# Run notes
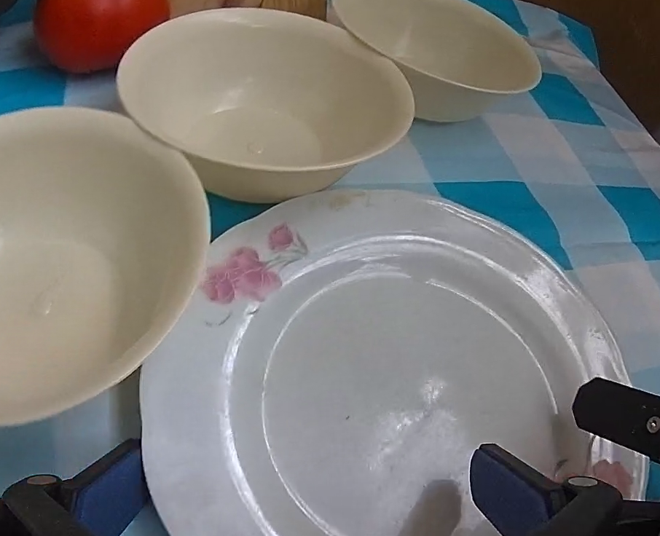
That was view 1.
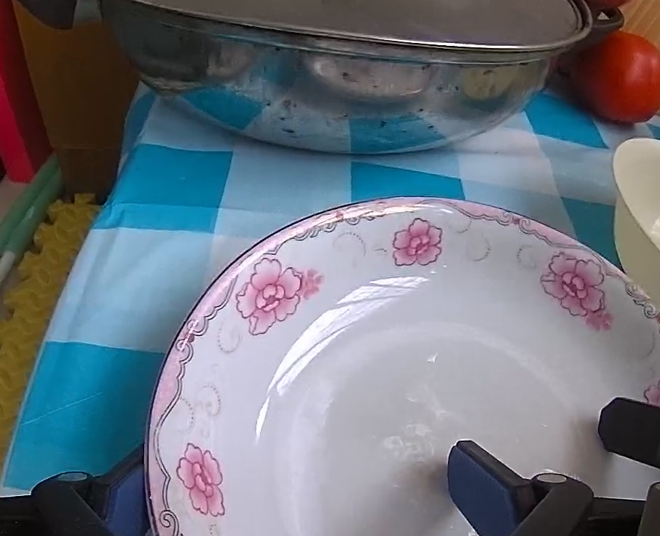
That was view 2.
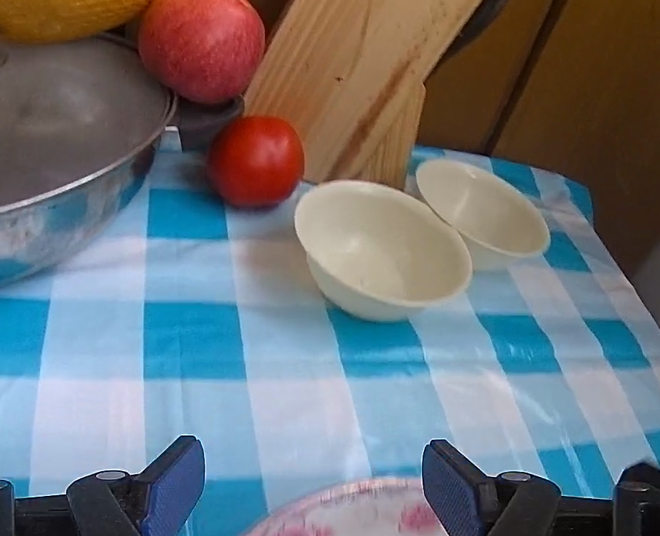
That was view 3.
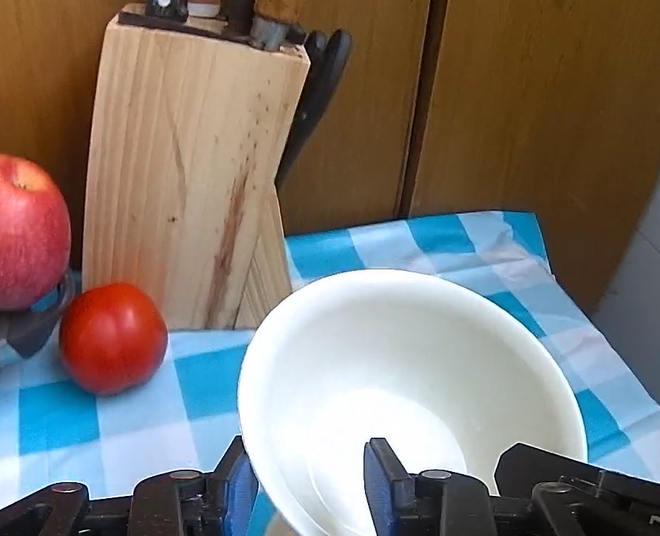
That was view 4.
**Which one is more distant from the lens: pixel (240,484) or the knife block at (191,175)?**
The knife block at (191,175).

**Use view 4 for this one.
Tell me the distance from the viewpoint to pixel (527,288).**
44.8 centimeters.

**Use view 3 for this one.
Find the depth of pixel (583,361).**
37.1 centimeters.

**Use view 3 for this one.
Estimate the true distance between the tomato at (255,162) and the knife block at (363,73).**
10.1 centimeters.

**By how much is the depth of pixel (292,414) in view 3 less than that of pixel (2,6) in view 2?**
21.1 centimeters.

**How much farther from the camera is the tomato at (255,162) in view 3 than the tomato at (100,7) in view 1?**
14.0 centimeters.

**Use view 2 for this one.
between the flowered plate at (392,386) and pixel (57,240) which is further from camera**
Pixel (57,240).

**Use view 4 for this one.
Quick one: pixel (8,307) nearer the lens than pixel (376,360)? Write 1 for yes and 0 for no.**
0

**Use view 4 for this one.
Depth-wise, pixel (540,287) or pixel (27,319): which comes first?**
Pixel (27,319).

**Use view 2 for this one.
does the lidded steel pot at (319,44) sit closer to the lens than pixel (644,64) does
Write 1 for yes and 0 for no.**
1

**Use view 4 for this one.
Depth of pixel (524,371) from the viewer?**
17.4 centimeters.

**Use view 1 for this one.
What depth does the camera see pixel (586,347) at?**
19.3 centimeters.

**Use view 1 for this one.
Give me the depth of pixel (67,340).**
16.4 centimeters.

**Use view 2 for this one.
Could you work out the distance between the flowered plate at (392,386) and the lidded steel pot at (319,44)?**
11.5 centimeters.

